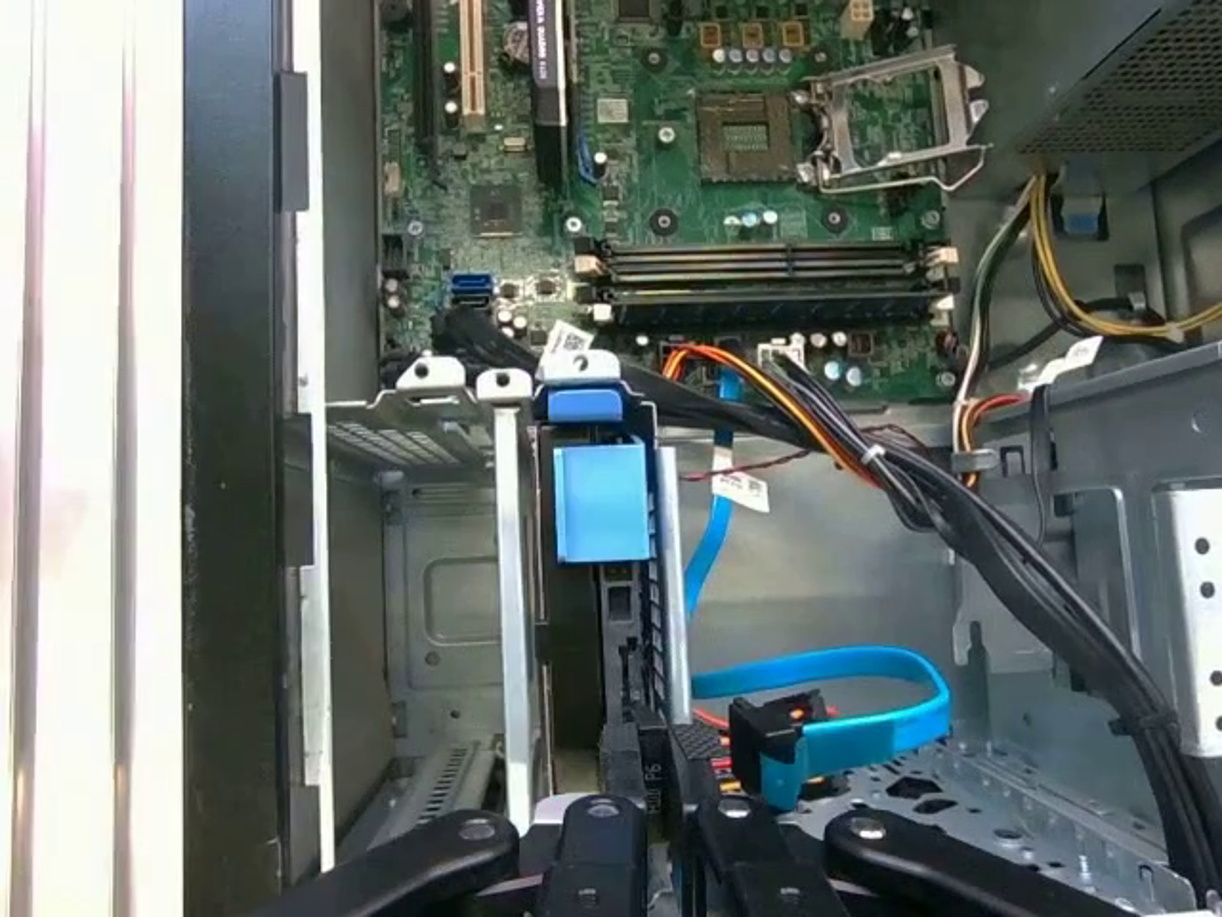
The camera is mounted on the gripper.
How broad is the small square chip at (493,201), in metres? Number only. 0.021
